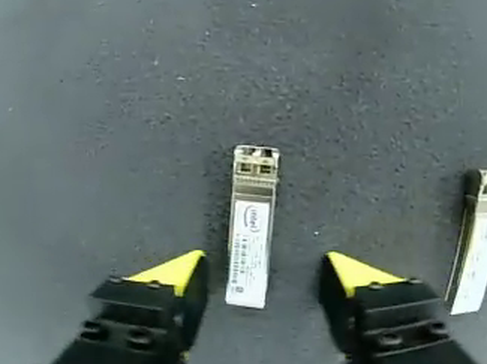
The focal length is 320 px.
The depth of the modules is 0.101 meters.
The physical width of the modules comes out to 0.014 meters.
